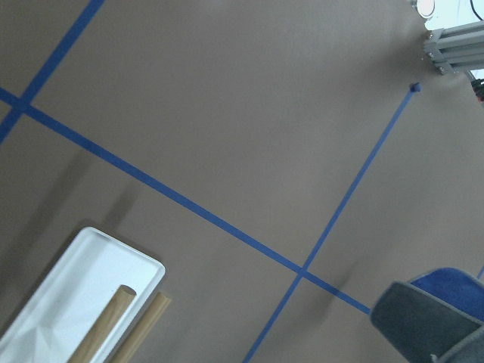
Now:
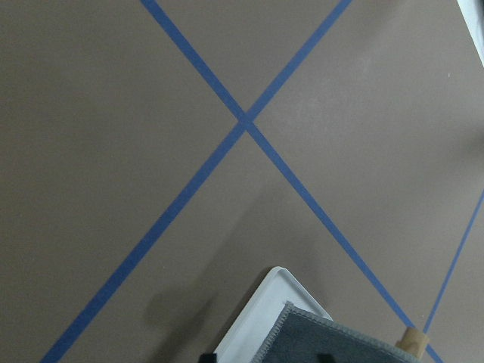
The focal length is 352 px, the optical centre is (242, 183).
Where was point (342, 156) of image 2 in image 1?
[158, 116]
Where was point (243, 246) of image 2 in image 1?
[47, 215]
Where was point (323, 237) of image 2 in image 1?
[147, 196]
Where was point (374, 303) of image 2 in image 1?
[229, 246]
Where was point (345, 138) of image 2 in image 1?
[158, 97]
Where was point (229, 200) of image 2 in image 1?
[20, 178]
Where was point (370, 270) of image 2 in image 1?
[218, 218]
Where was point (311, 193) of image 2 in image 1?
[122, 158]
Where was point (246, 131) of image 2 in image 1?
[24, 115]
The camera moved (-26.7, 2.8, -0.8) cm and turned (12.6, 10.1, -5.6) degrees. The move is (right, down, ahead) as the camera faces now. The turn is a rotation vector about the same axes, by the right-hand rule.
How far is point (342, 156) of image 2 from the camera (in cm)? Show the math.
Same point in image 1: (158, 116)
Lens distortion: small
Without the rotation = (158, 116) rotated by (-12.6, -10.1, 5.6) degrees = (95, 181)
Disparity in x = 95 - 342 = -247 px
Pixels from centre = 95 - 242 = -147 px
Depth = (focal length * move right - pixels from centre * move ahead) / disparity = (352 * (-26.7) - (-147) * (-0.8)) / (-247) = (-9398.4 - 117.6) / (-247) = -9516 / (-247) = 38.5 cm
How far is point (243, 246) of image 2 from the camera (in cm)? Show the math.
Same point in image 1: (47, 215)
Lens distortion: small
Without the rotation = (47, 215) rotated by (-12.6, -10.1, 5.6) degrees = (-62, 279)
Disparity in x = -62 - 243 = -305 px
Pixels from centre = -62 - 242 = -304 px
Depth = (focal length * move right - pixels from centre * move ahead) / disparity = (352 * (-26.7) - (-304) * (-0.8)) / (-305) = (-9398.4 - 243.2) / (-305) = -9641.6 / (-305) = 31.6 cm
